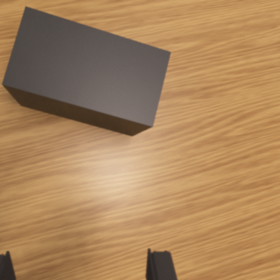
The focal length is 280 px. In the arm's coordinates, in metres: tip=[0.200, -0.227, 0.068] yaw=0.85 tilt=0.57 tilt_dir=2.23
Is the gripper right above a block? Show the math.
Block: pixel (85, 73)
Spot straight below the gripper: (76, 208)
Error right in the image ~ 0.005 m
Error up in the image ~ 0.091 m
Image right, in the arm's axes = (cos(yaw), sin(yaw)) = (cos(0.85), sin(0.85)) = (0.660, 0.751)
Image up, in the arm's axes = (-sin(yaw), cos(yaw)) = (-0.751, 0.660)
Move = error right * image right + error up * image up = 0.005 * (0.660, 0.751) + 0.091 * (-0.751, 0.660) = (-0.065, 0.064) m
New position = tip + move = (0.200, -0.227) + (-0.065, 0.064) = (0.135, -0.163) m
Distance to move = sqrt((-0.065)**2 + 0.064**2) = 0.091 m
Lined up (within 0.02 m)? 0.091 >= 0.02, so no
